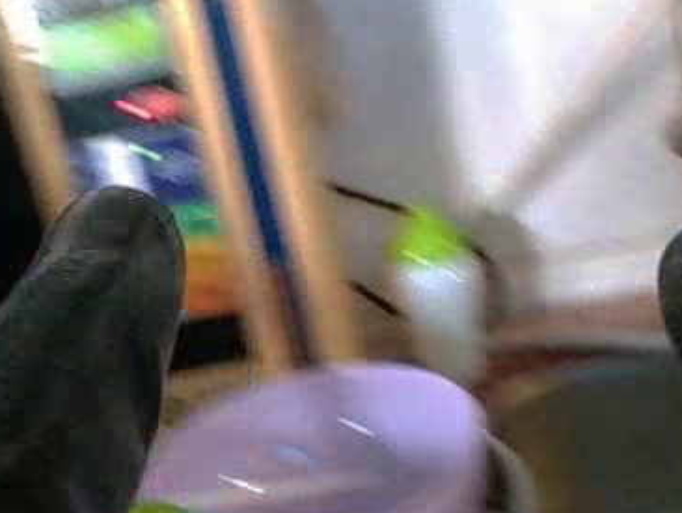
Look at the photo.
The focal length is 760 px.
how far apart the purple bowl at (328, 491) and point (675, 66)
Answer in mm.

377

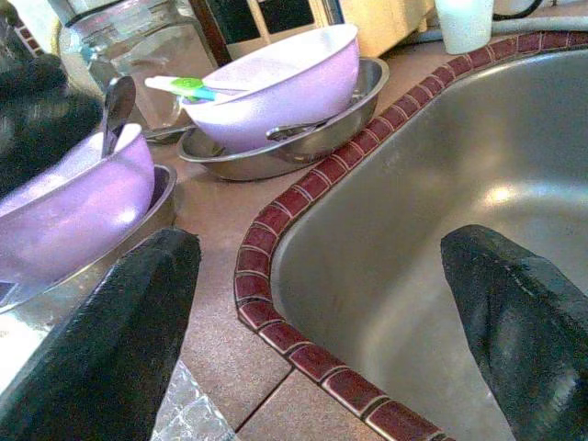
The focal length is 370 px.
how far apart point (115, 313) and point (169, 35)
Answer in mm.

397

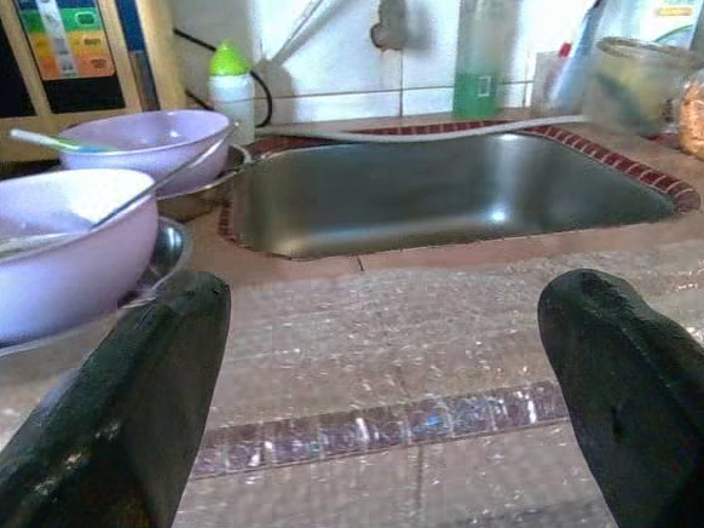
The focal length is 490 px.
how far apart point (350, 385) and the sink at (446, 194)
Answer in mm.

487

